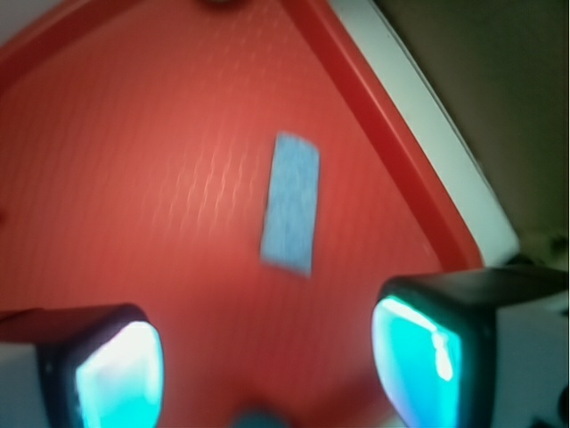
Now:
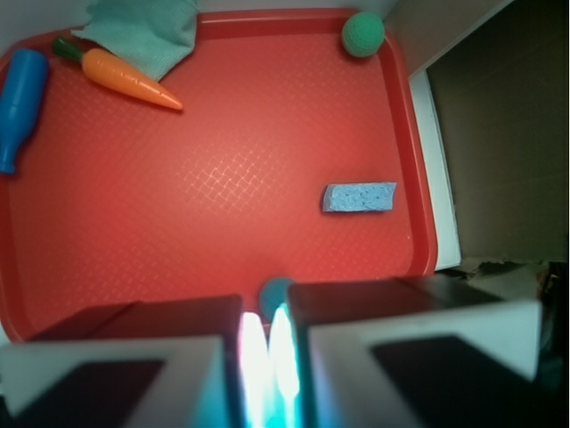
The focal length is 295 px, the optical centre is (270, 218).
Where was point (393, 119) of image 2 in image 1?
[328, 70]
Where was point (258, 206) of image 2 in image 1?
[170, 299]
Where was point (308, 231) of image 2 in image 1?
[262, 304]
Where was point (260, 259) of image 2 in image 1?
[206, 377]
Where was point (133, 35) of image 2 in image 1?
out of view
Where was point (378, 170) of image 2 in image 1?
[335, 161]
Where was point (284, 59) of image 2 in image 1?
[121, 56]
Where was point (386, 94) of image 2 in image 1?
[301, 36]
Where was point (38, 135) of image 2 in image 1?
out of view
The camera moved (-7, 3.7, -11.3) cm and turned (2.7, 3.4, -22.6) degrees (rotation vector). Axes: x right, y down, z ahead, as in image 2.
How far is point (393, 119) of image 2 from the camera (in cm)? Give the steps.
Match in image 1: (328, 70)
Lens distortion: small
With the camera's turn undone = (328, 70) rotated by (-2.7, -3.4, 22.6) degrees = (357, 118)
Disparity in x = 357 - 393 = -36 px
Pixels from centre = 357 - 270 = 87 px
Depth = (focal length × move right - pixels from centre × move ahead) / disparity = (295 × (-7) - 87 × (-11.3)) / (-36) = (-2065 - (-983.1)) / (-36) = -1081.9 / (-36) = 30.1 cm
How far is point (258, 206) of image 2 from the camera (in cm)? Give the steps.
Match in image 1: (170, 299)
Lens distortion: small
With the camera's turn undone = (170, 299) rotated by (-2.7, -3.4, 22.6) degrees = (122, 266)
Disparity in x = 122 - 258 = -136 px
Pixels from centre = 122 - 270 = -148 px
Depth = (focal length × move right - pixels from centre × move ahead) / disparity = (295 × (-7) - (-148) × (-11.3)) / (-136) = (-2065 - 1672.4) / (-136) = -3737.4 / (-136) = 27.5 cm
